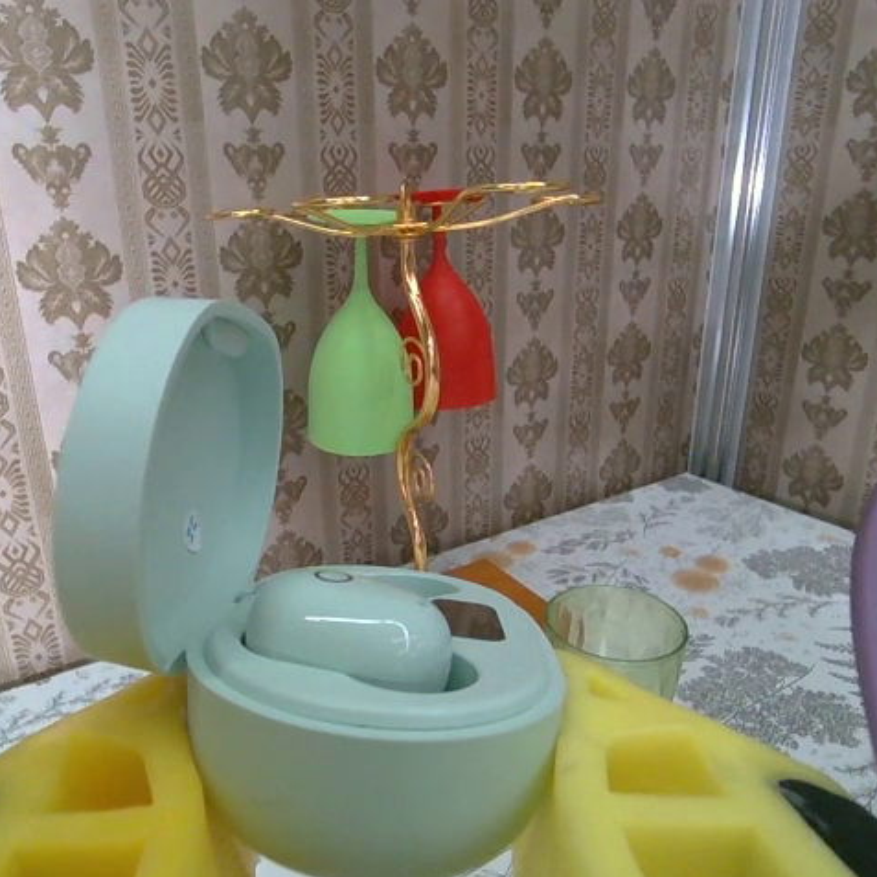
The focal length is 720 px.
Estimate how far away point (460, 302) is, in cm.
57.1
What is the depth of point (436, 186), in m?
0.621
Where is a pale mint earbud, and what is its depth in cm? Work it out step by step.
Position in the image: (346, 635)
Edges: (254, 602), (452, 652)
Size in pixels = √((452 − 254)² + (652 − 602)²) = 204 px
Physical size ≈ 2.0 cm
Depth = focal length × physical size ÷ size in pixels = 720 × 2.0 ÷ 204 = 7.1 cm
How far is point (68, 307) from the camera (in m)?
0.501
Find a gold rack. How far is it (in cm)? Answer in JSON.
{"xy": [410, 203], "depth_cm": 46.1}
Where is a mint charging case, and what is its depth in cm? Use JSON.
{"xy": [374, 736], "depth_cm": 5.7}
